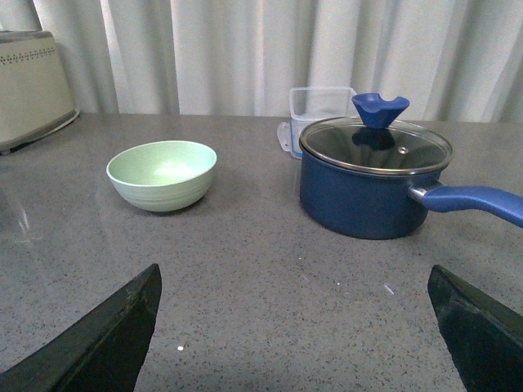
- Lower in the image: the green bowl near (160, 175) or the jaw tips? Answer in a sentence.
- The jaw tips are lower in the image.
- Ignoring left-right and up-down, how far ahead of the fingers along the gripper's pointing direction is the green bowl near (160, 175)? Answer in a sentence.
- The green bowl near (160, 175) is 340 mm ahead.
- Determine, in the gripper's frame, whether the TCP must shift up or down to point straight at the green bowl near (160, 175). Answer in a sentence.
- You'd move down.
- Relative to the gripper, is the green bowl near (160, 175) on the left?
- yes
